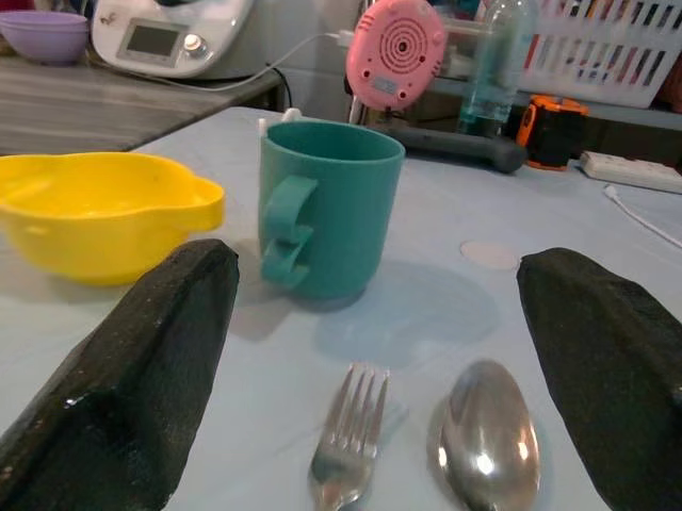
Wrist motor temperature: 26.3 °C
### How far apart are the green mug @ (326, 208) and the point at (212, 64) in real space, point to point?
Around 674 mm, point to point.

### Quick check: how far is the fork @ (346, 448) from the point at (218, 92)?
Just about 755 mm.

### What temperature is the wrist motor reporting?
26.3 °C

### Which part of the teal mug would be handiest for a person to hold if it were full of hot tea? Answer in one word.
Handle

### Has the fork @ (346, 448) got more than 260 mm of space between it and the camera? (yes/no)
no

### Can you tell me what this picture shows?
A robot gripper's dark fingers frame a pale tabletop holding a teal mug, a yellow bowl, a fork and a spoon, with assorted household items behind them.

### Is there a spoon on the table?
Yes, a shiny metal spoon is lying on the table.

